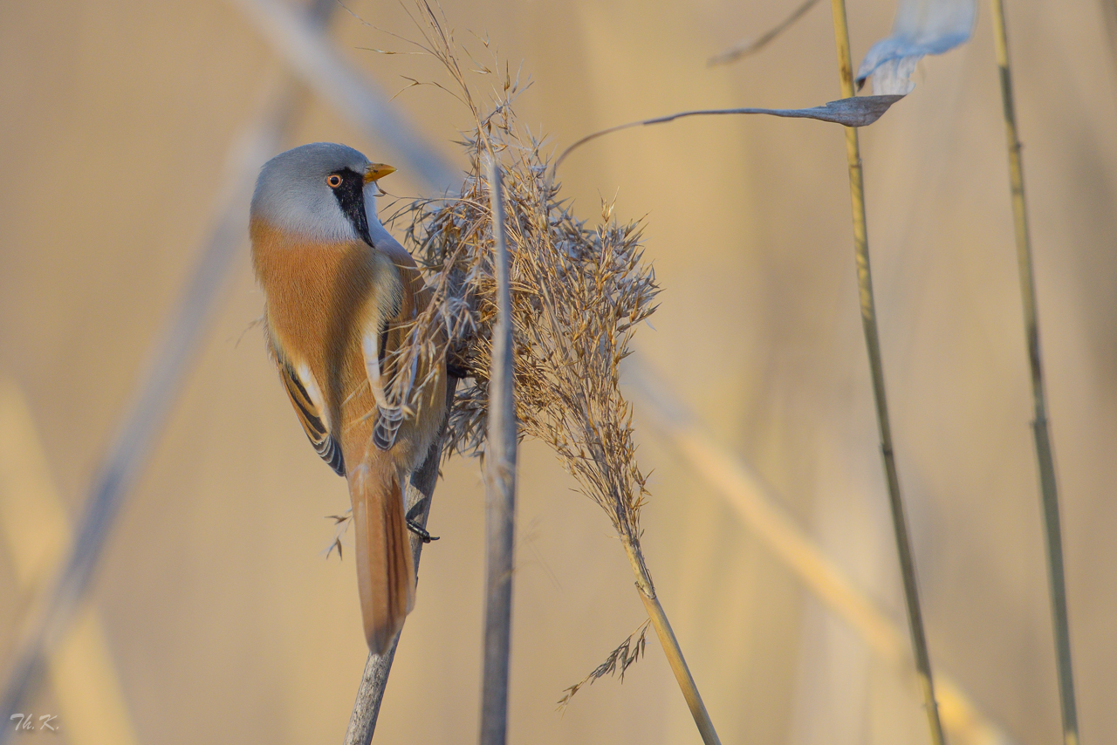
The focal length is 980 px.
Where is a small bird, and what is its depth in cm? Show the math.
Pixel: (347, 351)
Edges: (307, 146), (383, 652)
Apparent size = √((383 − 307)² + (652 − 146)²) = 512 px
Actual size ≈ 13.7 cm
Depth = focal length × actual size / apparent size = 980 × 13.7 / 512 = 26.2 cm
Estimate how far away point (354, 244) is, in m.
0.271
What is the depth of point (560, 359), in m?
0.195
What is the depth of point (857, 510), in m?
0.358
